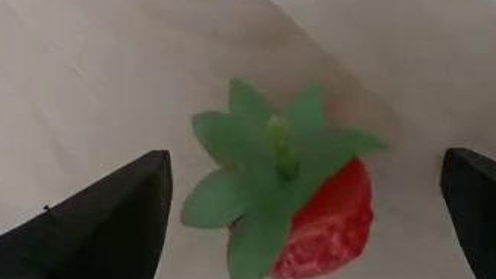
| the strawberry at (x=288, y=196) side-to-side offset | Left by 0.5 cm. |
